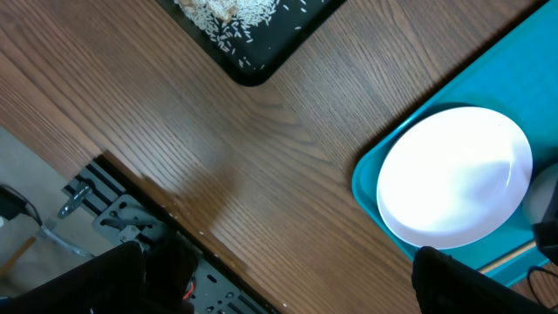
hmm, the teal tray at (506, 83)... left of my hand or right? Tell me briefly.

Relative to my fingers, the teal tray at (506, 83) is on my right.

